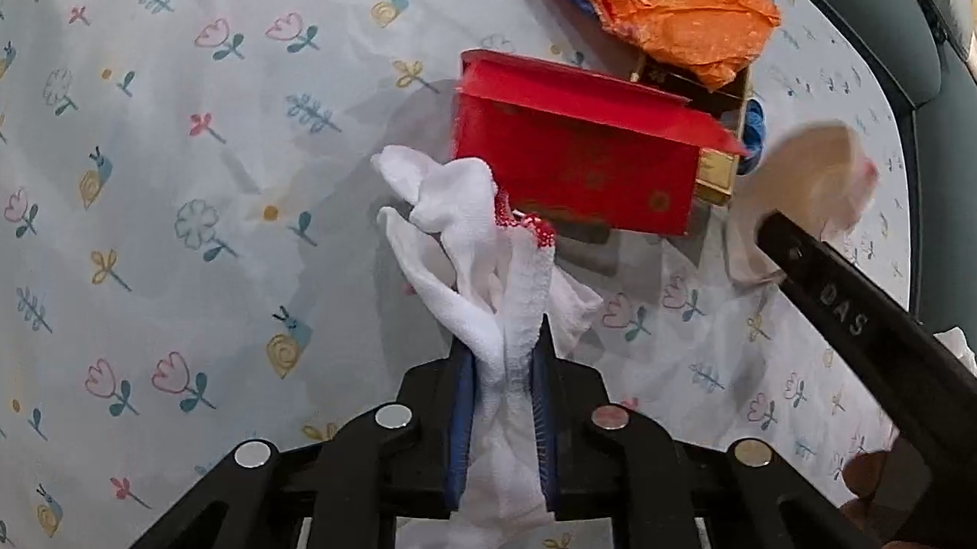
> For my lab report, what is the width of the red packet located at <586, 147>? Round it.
I'd estimate 5cm.
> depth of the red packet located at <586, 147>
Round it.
The camera is 15cm from the red packet located at <586, 147>.
